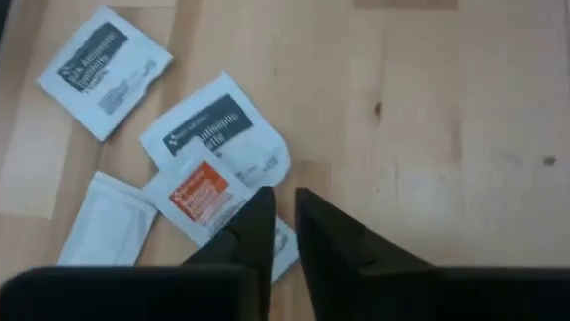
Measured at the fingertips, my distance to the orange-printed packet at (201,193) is 5 cm.
